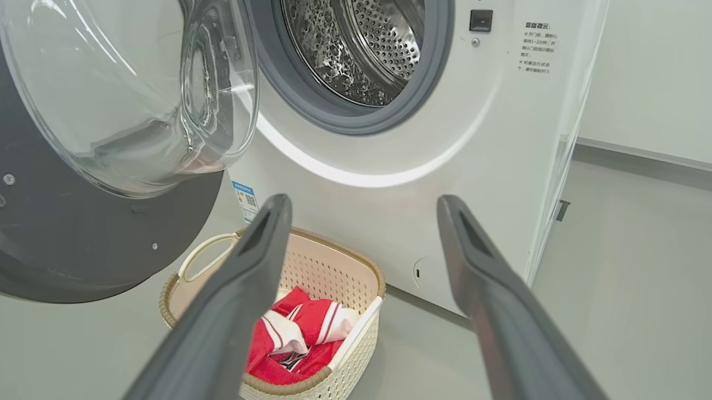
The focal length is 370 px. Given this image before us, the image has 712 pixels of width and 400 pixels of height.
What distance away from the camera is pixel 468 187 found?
454 millimetres

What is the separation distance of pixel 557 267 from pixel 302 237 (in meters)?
0.473

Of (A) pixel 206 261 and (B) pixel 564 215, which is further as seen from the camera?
(B) pixel 564 215

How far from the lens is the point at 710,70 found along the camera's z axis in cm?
72.1

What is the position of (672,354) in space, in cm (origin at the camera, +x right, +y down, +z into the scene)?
(45.7, 22.4, 53.2)

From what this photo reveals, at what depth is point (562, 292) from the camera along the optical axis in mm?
647

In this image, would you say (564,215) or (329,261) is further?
(564,215)

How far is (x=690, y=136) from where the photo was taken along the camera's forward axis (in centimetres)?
80.0

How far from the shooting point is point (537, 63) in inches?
13.66

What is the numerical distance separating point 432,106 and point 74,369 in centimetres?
67.4

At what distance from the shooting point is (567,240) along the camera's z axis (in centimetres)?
75.6

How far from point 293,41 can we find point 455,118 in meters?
0.290

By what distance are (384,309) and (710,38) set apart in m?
0.795

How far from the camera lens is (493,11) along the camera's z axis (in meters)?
0.359

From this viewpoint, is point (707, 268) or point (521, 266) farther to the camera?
point (707, 268)

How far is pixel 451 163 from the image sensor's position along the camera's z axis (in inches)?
17.70

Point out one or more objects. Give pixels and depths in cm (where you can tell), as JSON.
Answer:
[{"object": "clothes", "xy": [296, 346], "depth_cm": 49.3}, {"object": "bare steel drum", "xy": [358, 14]}, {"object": "basket", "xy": [320, 392], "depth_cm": 41.5}]

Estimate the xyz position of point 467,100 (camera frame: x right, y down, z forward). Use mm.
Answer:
(123, -109, 415)
